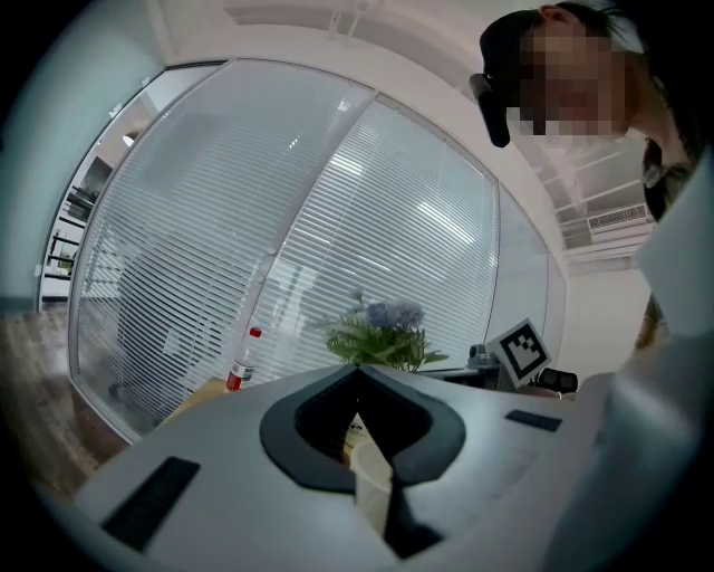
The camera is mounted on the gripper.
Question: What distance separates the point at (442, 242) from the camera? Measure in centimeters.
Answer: approx. 72.6 centimeters

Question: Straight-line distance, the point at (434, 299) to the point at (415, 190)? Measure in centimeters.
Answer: approx. 51.4 centimeters

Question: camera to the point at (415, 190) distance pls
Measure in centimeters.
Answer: approx. 71.3 centimeters

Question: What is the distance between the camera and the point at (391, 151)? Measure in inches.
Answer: approx. 27.5 inches

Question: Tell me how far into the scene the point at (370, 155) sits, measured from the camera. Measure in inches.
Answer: approx. 26.0 inches

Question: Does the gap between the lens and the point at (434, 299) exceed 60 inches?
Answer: nope

